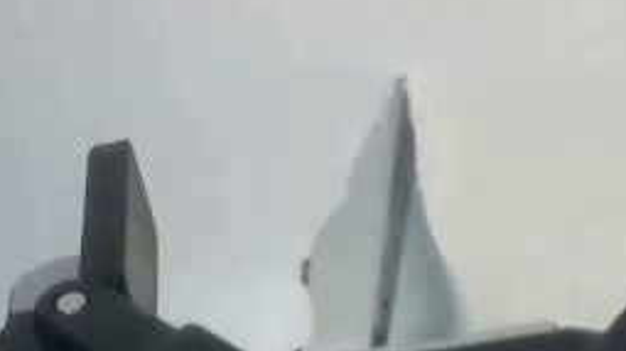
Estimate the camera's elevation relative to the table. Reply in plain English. The camera is at 48.6 cm.
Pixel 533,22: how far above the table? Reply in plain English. It's 0.0 cm up.
